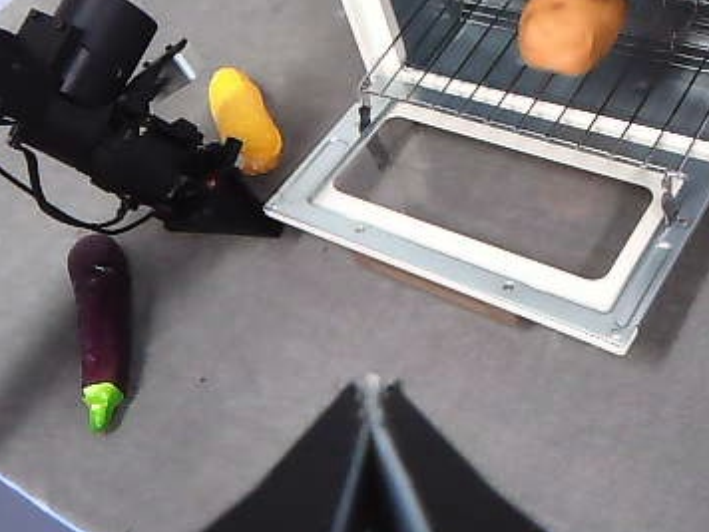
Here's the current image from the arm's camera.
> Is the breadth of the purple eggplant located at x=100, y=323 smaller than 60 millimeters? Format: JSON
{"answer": true}
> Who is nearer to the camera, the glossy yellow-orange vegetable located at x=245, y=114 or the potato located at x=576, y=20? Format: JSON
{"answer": "potato"}
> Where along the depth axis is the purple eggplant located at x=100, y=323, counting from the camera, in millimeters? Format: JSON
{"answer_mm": 664}
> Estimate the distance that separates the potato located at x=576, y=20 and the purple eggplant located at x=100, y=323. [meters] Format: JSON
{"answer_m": 0.401}
